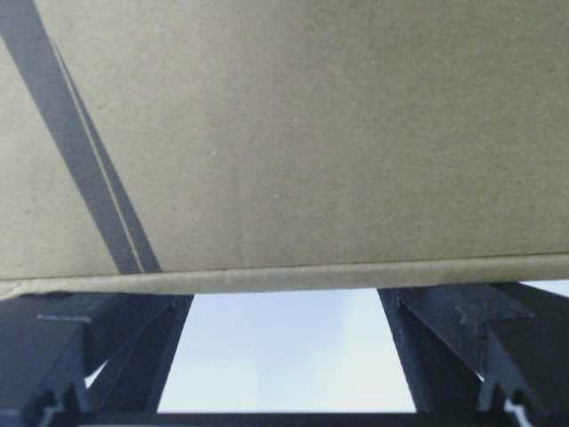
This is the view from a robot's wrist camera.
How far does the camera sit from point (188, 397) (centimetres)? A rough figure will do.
Around 32 cm.
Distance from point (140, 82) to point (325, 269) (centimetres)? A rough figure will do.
Straight line: 5 cm.
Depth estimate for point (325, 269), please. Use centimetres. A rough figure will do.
It's about 10 cm away.
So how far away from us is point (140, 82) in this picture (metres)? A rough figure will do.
About 0.09 m.
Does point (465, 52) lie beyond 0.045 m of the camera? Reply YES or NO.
YES
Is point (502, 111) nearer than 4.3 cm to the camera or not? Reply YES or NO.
NO
